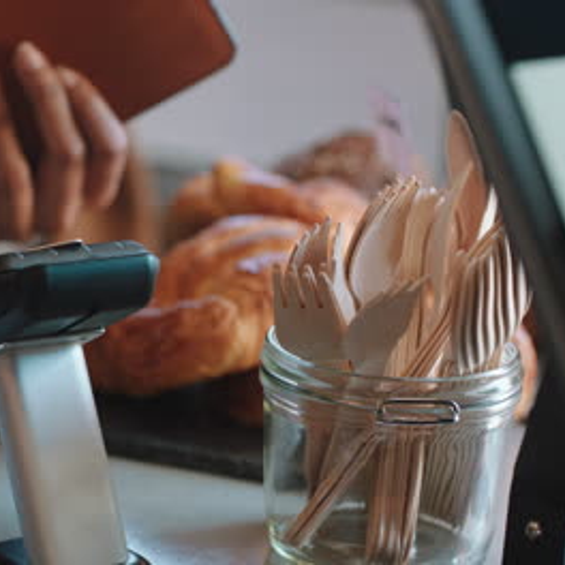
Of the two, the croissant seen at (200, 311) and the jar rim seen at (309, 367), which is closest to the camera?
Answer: the jar rim
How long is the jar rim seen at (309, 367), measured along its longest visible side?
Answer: 10.2 centimeters
